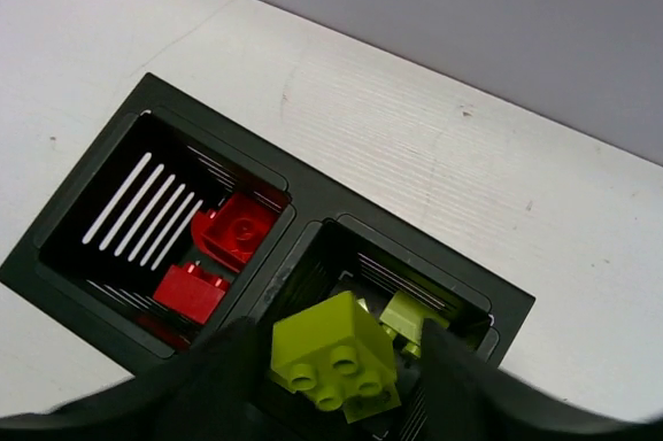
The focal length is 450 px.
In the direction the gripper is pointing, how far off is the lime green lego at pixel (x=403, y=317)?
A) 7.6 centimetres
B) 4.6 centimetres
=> B) 4.6 centimetres
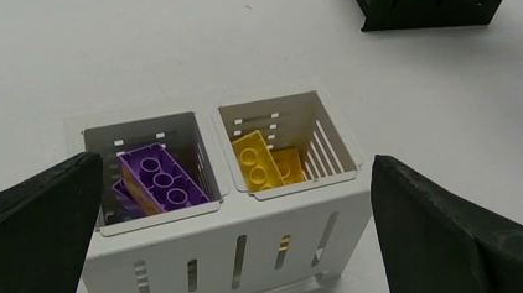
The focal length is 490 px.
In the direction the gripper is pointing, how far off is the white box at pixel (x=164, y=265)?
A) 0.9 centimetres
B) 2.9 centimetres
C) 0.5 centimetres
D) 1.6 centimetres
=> B) 2.9 centimetres
